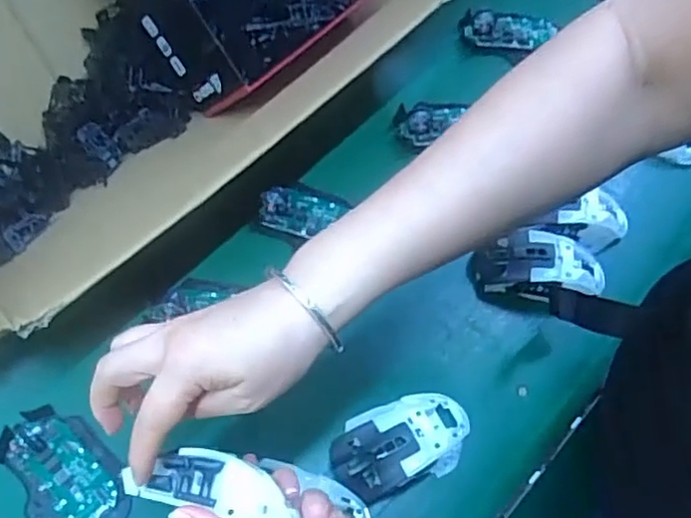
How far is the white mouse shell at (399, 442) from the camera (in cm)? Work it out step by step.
Opposite edges: (331, 475), (467, 416)
True size ~ 11.7 cm
Size in pixels = sqrt((467 - 331)**2 + (475 - 416)**2) = 148 px
Focal length ~ 640 px
Depth = focal length * true size / size in pixels = 640 * 11.7 / 148 = 50.6 cm
